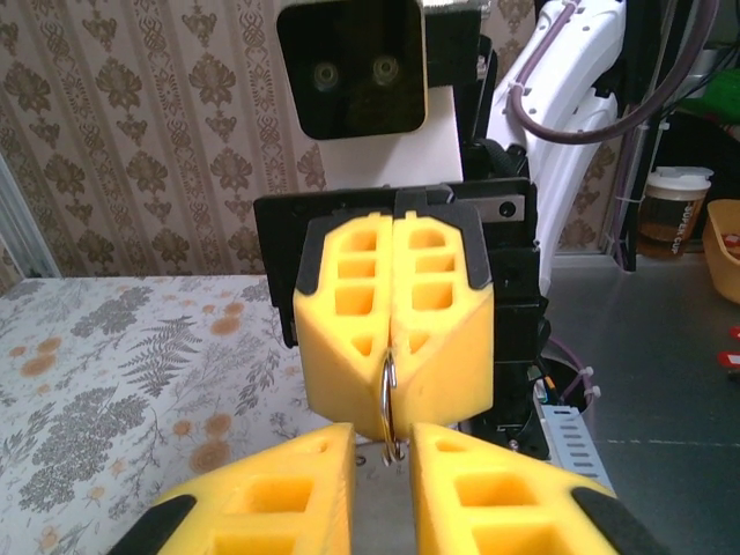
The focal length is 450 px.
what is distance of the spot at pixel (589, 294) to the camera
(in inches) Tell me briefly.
About 26.1 inches from the camera.
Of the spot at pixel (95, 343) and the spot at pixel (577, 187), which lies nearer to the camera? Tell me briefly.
The spot at pixel (577, 187).
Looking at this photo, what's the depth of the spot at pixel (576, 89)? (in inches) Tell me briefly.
Roughly 13.8 inches from the viewpoint.
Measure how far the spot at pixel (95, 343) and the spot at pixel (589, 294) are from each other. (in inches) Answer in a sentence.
That's roughly 27.8 inches.
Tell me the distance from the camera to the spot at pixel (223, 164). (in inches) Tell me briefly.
Looks like 28.0 inches.
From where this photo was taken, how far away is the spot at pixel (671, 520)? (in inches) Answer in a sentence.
It's roughly 15.1 inches from the lens.
